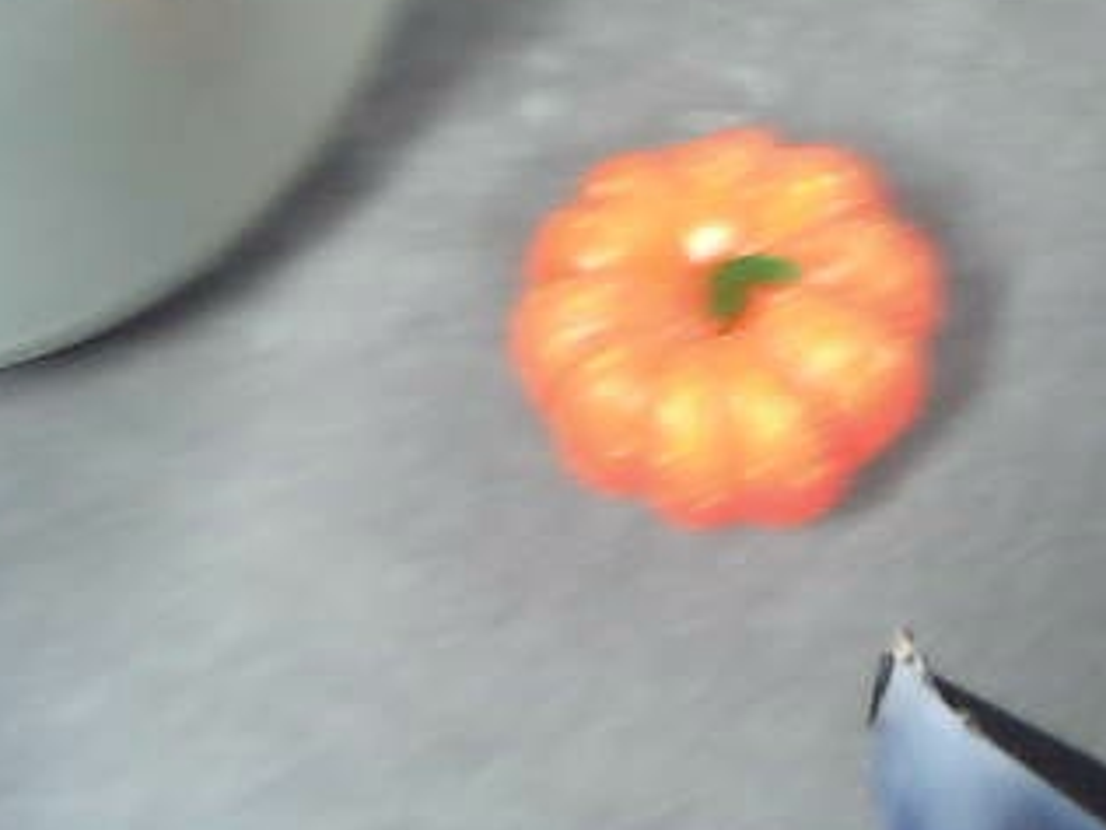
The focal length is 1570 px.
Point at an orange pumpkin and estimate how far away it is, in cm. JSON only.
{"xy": [729, 309], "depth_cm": 30.5}
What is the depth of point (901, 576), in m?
0.327
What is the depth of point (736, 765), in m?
0.322
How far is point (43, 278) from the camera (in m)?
0.349
